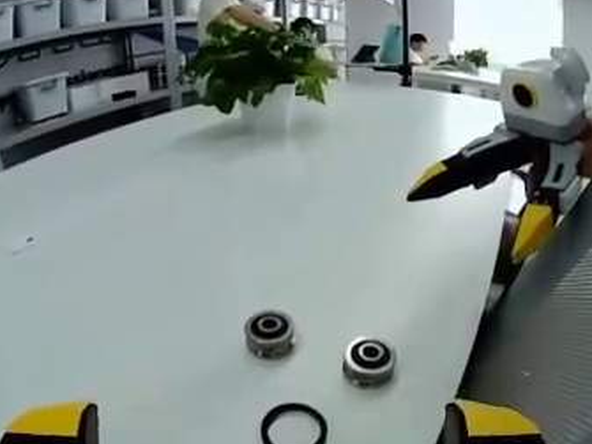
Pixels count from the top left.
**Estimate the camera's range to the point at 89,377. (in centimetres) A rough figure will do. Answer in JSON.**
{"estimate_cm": 27}

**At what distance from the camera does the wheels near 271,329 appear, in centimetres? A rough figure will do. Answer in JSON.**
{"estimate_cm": 30}

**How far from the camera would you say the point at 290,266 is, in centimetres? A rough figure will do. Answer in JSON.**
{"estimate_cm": 42}

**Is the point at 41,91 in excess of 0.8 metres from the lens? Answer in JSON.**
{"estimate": true}

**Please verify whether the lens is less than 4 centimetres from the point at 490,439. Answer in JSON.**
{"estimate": false}

